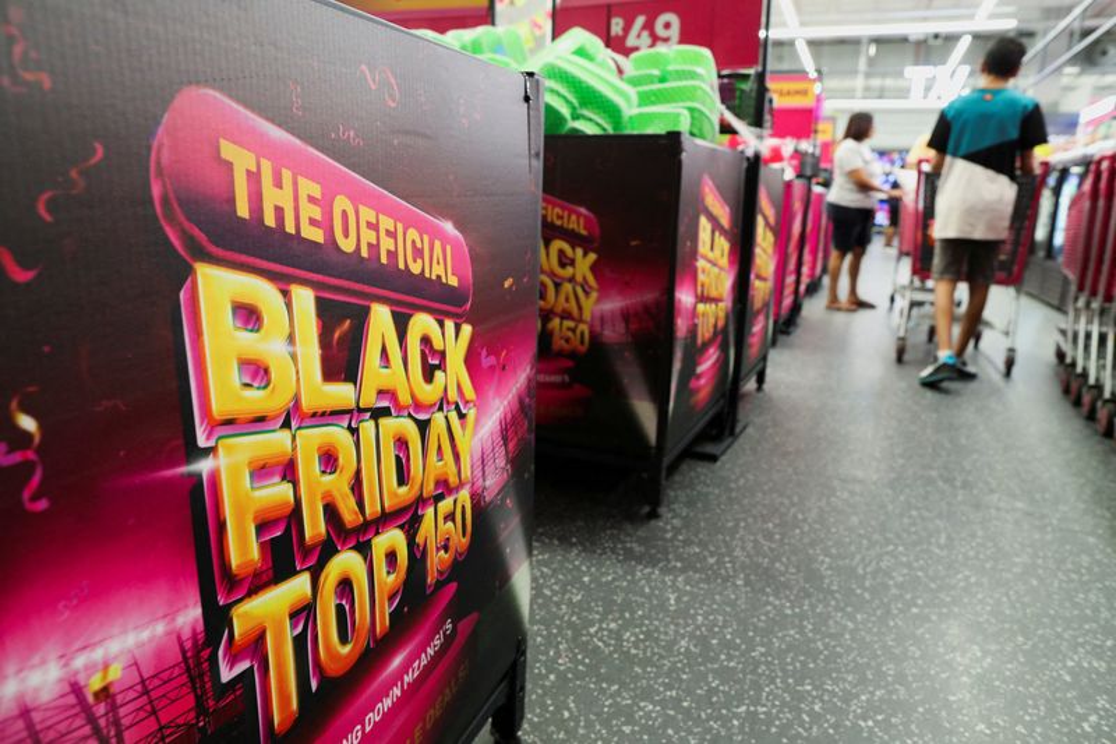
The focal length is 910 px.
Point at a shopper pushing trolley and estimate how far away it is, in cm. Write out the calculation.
Location: (978, 197)
Endpoints: (939, 384), (1006, 38)
Apparent span = √((1006 − 939)² + (384 − 38)²) = 352 px
Real span ≈ 152.4 cm
Distance from the camera = focal length × real span ÷ apparent span = 910 × 152.4 ÷ 352 = 394.0 cm
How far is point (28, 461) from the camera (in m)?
1.101
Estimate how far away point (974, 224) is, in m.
3.974
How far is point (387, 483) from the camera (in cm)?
145.2
